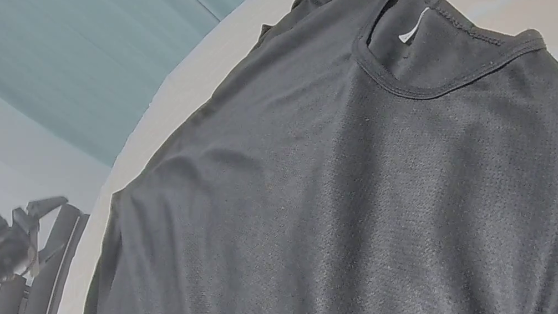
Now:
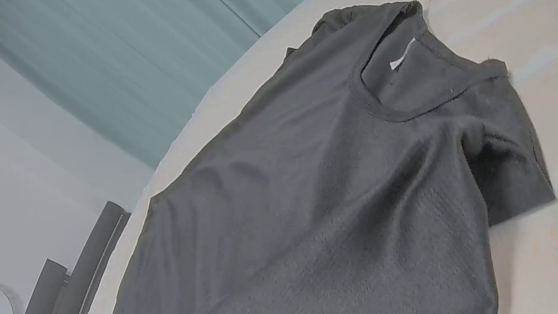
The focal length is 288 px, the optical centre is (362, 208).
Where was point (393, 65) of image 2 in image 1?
[403, 37]
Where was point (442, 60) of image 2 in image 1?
[463, 32]
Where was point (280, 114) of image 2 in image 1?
[264, 94]
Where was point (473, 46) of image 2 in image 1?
[496, 22]
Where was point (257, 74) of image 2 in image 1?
[225, 57]
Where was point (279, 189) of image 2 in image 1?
[279, 177]
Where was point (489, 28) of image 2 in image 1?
[511, 3]
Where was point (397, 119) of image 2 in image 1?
[422, 96]
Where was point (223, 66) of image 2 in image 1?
[183, 54]
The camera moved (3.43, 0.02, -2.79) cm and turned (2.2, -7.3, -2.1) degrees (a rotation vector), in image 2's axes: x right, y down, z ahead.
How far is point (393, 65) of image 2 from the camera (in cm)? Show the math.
Same point in image 1: (403, 37)
Lens distortion: too large to triangulate
Depth ≈ 21.8 cm
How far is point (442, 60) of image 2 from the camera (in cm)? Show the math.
Same point in image 1: (463, 32)
Lens distortion: too large to triangulate
Depth ≈ 18.0 cm
